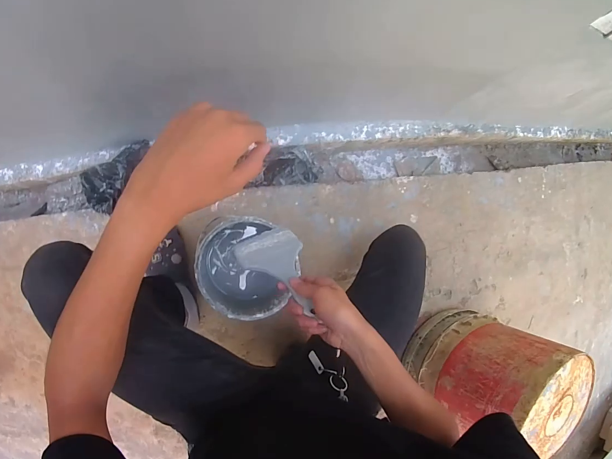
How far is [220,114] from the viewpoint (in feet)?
0.803

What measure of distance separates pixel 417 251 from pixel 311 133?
15.11 inches

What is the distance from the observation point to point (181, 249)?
2.268 ft

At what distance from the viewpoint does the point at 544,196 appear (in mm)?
989

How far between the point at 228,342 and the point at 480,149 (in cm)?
103.2

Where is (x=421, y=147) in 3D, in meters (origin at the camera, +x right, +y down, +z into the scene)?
(0.370, -0.256, 1.007)

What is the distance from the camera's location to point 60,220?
2.190 ft

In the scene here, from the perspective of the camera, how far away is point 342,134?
2.721ft

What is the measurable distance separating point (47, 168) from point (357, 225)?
31.87 inches

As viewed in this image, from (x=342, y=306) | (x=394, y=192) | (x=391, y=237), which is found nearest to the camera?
(x=342, y=306)

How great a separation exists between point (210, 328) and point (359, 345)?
0.470 m

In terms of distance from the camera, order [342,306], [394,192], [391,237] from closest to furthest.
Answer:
1. [342,306]
2. [391,237]
3. [394,192]

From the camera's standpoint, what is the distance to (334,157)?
942 mm

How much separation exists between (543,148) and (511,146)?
23.4cm

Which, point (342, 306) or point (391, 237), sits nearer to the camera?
point (342, 306)

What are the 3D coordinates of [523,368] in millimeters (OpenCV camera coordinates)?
(405, 266, 490)

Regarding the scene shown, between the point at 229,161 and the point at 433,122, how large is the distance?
2.605 feet

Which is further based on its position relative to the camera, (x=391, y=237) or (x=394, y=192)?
(x=394, y=192)

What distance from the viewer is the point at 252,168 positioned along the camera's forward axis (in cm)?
28.9

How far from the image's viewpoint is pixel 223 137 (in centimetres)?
24.8

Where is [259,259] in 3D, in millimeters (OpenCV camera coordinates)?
(-67, 43, 483)

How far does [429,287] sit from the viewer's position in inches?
34.27
